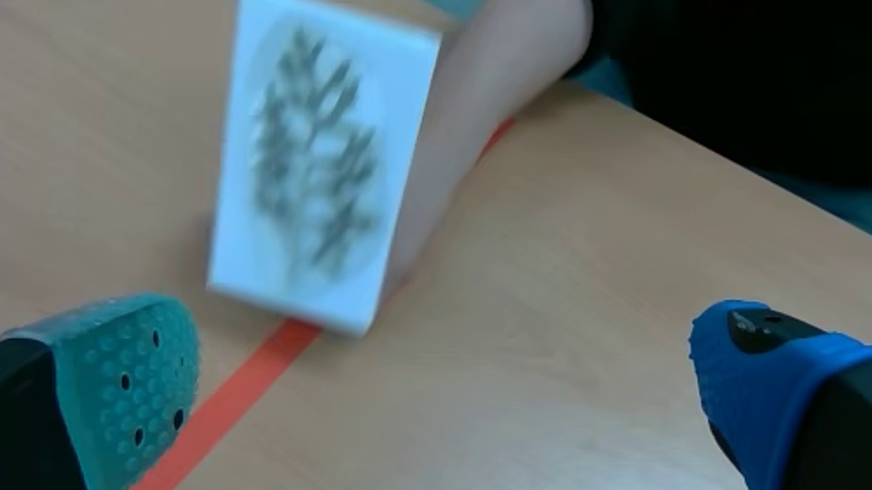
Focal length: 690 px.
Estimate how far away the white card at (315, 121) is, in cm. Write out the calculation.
True size ≈ 15.2 cm
Edges: (271, 308), (342, 8)
Size in the image = √((342 − 271)² + (308 − 8)²) = 308 px
Depth = focal length × true size / size in the image = 690 × 15.2 / 308 = 34.1 cm
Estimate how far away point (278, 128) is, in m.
0.325
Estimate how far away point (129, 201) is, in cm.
40.8
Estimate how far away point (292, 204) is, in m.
0.337
